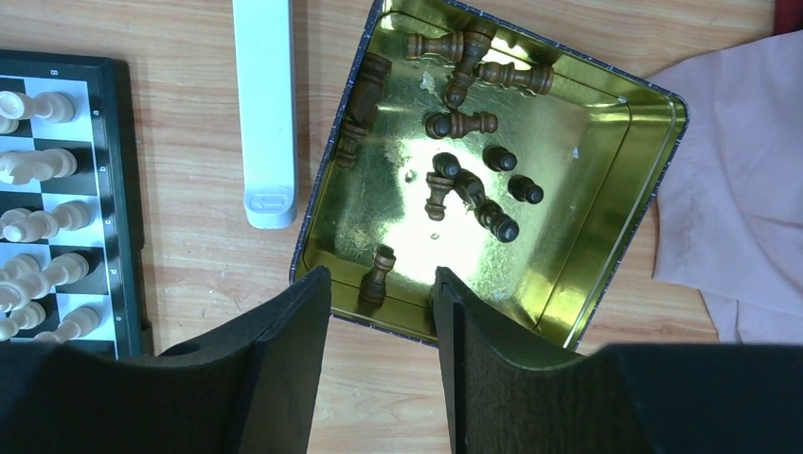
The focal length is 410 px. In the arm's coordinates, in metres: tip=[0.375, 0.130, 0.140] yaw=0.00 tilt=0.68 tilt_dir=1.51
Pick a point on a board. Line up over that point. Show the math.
Board: at (90, 79)
Spot straight below the gripper: (380, 220)
Offset right in the image ≈ -0.158 m
Offset up in the image ≈ 0.084 m
Image right, in the arm's axes = (cos(yaw), sin(yaw)) = (cos(0.00), sin(0.00)) = (1.000, 0.000)
Image up, in the arm's axes = (-sin(yaw), cos(yaw)) = (0.000, 1.000)
Move = offset right * image right + offset up * image up = -0.158 * (1.000, 0.000) + 0.084 * (0.000, 1.000) = (-0.158, 0.084) m
Target = tip + move = (0.375, 0.130) + (-0.158, 0.084) = (0.217, 0.214) m
Distance to move = sqrt((-0.158)^2 + 0.084^2) = 0.179 m
Lined up before moving (within 0.02 m)? 0.179 >= 0.02, so no
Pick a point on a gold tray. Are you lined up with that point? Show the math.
Gold tray: at (592, 134)
Spot straight below the gripper: (380, 220)
Offset right in the image ≈ 0.134 m
Offset up in the image ≈ 0.055 m
Image right, in the arm's axes = (cos(yaw), sin(yaw)) = (cos(0.00), sin(0.00)) = (1.000, 0.000)
Image up, in the arm's axes = (-sin(yaw), cos(yaw)) = (0.000, 1.000)
Move = offset right * image right + offset up * image up = 0.134 * (1.000, 0.000) + 0.055 * (0.000, 1.000) = (0.134, 0.055) m
Target = tip + move = (0.375, 0.130) + (0.134, 0.055) = (0.509, 0.185) m
Distance to move = sqrt(0.134^2 + 0.055^2) = 0.145 m
Lined up (within 0.02 m)? 0.145 >= 0.02, so no
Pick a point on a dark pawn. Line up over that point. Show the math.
Dark pawn: at (526, 191)
Spot straight below the gripper: (380, 220)
Offset right in the image ≈ 0.086 m
Offset up in the image ≈ 0.021 m
Image right, in the arm's axes = (cos(yaw), sin(yaw)) = (cos(0.00), sin(0.00)) = (1.000, 0.000)
Image up, in the arm's axes = (-sin(yaw), cos(yaw)) = (0.000, 1.000)
Move = offset right * image right + offset up * image up = 0.086 * (1.000, 0.000) + 0.021 * (0.000, 1.000) = (0.086, 0.021) m
Target = tip + move = (0.375, 0.130) + (0.086, 0.021) = (0.461, 0.151) m
Distance to move = sqrt(0.086^2 + 0.021^2) = 0.089 m
Lined up before moving (within 0.02 m)? 0.089 >= 0.02, so no
